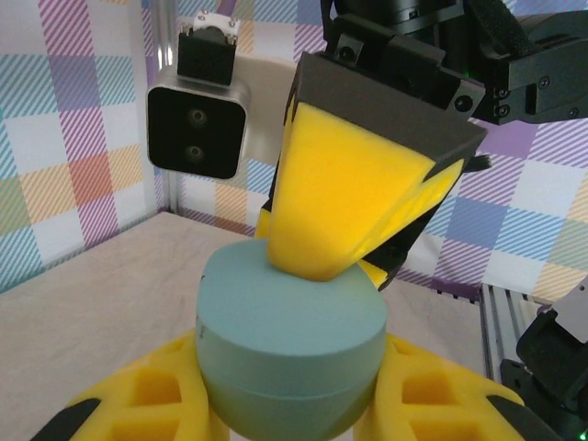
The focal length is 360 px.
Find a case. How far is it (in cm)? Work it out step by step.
Position in the image: (285, 312)
Edge pixels: (196, 340), (384, 340)
Span in the image = 384 - 196 = 188 px
True span ≈ 3.5 cm
Distance = focal length * true span / span in the image = 360 * 3.5 / 188 = 6.7 cm
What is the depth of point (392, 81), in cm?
12.7
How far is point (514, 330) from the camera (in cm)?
58.5
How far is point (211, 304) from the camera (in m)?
0.068
